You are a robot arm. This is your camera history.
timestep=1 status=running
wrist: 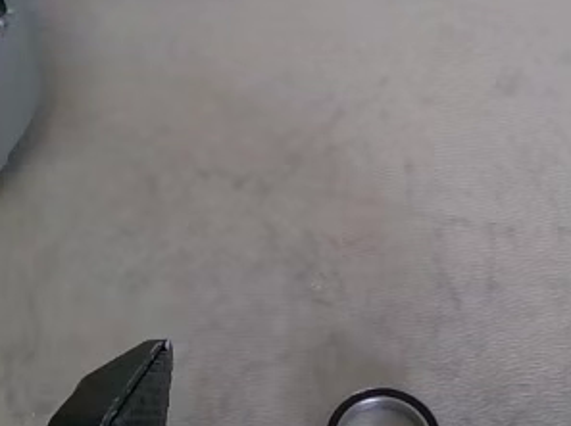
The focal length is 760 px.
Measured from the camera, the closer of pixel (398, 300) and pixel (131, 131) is pixel (398, 300).
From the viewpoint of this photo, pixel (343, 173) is 16.4 cm away.
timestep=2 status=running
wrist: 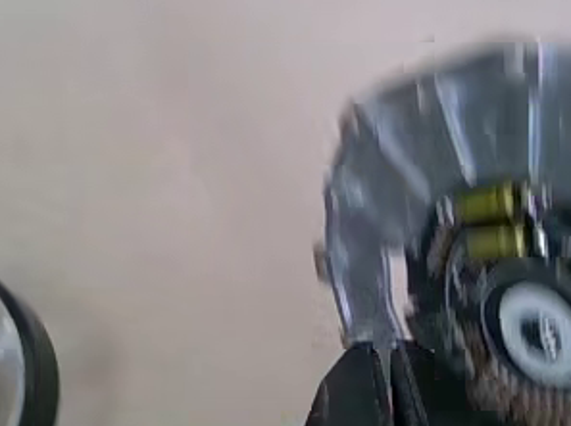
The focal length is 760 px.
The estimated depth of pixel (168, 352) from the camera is 21.9 cm.
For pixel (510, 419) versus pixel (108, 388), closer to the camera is pixel (510, 419).
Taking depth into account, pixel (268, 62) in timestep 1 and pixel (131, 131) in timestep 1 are 3.7 cm apart.
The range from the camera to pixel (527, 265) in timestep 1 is 15.1 cm.
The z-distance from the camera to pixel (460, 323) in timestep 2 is 12.5 cm.
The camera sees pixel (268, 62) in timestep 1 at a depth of 18.3 cm.
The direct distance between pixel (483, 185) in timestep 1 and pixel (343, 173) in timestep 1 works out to 3.0 cm.
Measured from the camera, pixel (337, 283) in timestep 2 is 14.0 cm away.
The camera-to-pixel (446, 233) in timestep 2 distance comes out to 11.8 cm.
